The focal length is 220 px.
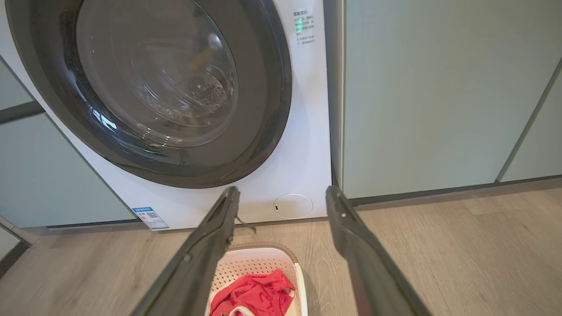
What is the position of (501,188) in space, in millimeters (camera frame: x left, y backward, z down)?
(-658, -617, 94)

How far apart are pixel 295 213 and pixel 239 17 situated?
1.645 ft

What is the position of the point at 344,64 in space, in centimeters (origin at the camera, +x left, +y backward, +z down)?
(-11.7, -39.5, -17.0)

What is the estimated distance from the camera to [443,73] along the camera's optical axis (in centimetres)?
40.3

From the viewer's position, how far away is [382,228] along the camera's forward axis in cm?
61.3

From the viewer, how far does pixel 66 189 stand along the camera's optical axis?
619 millimetres

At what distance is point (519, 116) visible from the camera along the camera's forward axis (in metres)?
0.46

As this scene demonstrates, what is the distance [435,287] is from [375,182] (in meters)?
0.26

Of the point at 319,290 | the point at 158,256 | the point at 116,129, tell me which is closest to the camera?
the point at 116,129

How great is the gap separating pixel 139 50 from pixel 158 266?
0.59 meters

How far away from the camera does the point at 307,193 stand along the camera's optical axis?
22.80 inches

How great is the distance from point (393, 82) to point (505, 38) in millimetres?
207

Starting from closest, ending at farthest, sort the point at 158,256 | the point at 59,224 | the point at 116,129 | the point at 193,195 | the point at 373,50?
1. the point at 373,50
2. the point at 116,129
3. the point at 193,195
4. the point at 158,256
5. the point at 59,224

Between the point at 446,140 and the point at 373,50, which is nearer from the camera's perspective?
the point at 373,50

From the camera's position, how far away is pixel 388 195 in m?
0.61

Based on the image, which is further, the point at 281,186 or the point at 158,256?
the point at 158,256

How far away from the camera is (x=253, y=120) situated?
0.42 m

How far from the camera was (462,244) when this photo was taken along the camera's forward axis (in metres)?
0.53

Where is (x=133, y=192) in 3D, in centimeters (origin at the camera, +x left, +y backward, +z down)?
(40.9, -59.8, 10.1)

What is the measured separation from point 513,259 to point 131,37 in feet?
3.08

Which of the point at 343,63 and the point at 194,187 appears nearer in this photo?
the point at 343,63

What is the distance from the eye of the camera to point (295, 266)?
42.0 centimetres

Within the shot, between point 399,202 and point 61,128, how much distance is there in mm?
914
